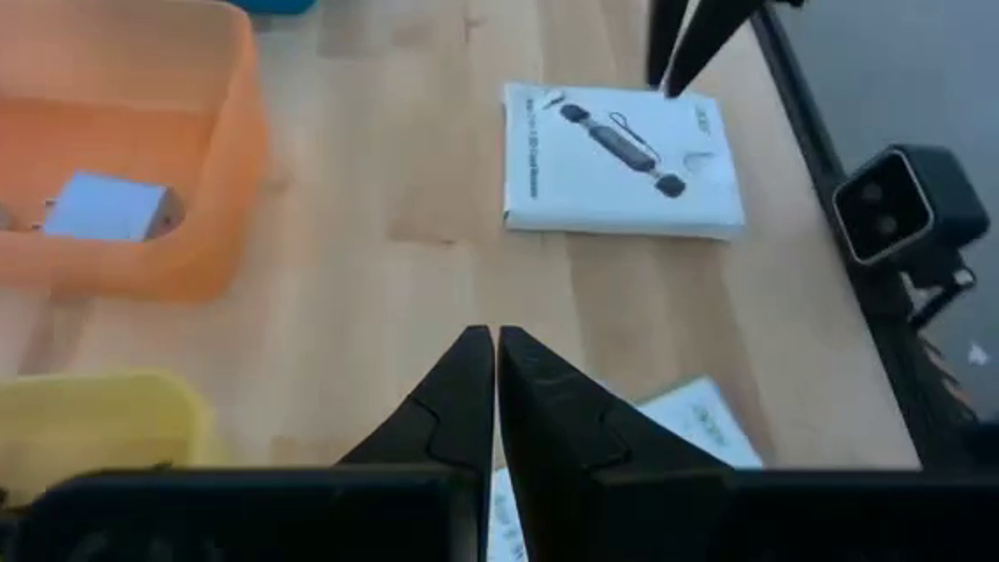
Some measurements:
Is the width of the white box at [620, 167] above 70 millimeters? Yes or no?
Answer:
Yes
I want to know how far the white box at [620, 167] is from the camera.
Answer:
289 millimeters from the camera.
